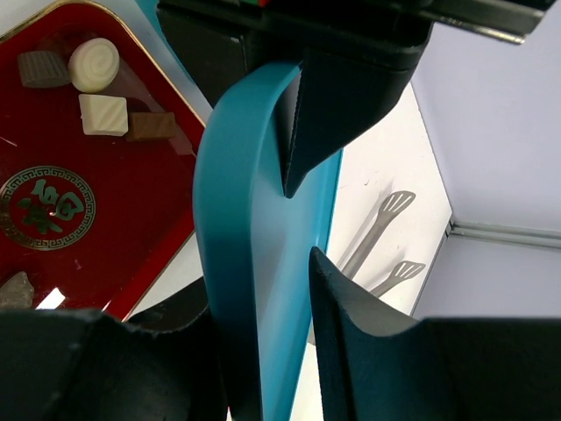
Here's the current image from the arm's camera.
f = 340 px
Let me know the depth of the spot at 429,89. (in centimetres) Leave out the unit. 57.9
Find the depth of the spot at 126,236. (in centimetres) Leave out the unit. 25.8
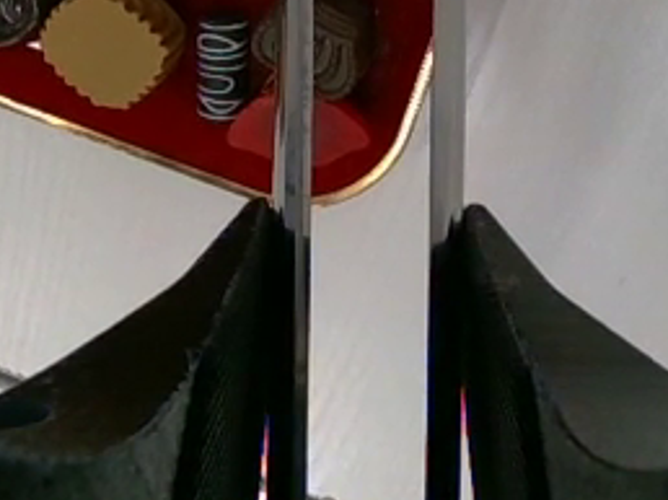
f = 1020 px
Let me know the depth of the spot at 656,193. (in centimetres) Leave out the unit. 23.8
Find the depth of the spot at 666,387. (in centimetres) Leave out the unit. 8.3
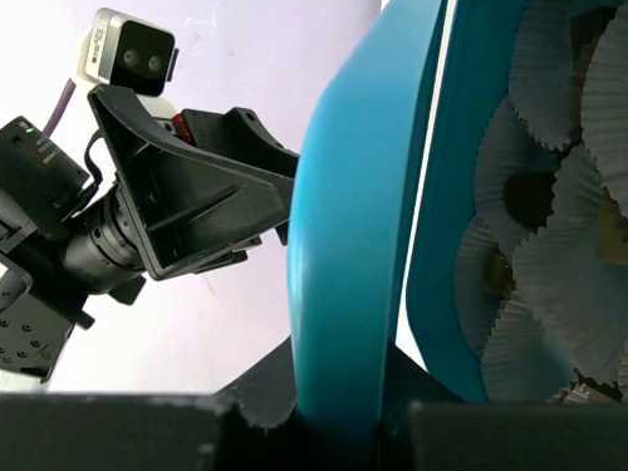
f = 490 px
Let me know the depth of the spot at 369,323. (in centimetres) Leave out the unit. 6.1
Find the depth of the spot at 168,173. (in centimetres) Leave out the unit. 24.8
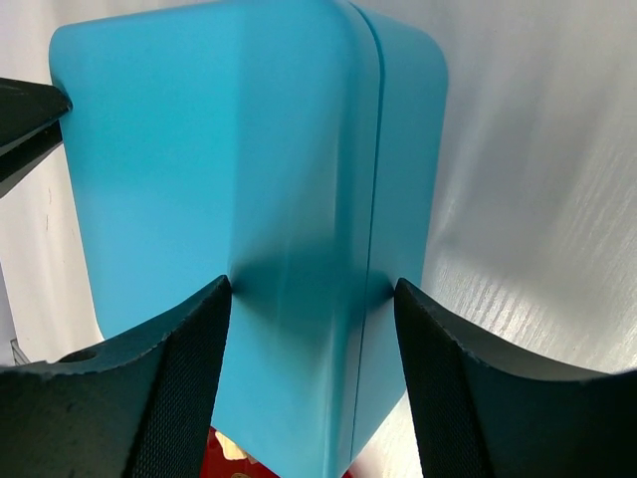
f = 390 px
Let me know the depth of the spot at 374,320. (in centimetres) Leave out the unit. 13.2
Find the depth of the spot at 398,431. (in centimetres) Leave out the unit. 20.4
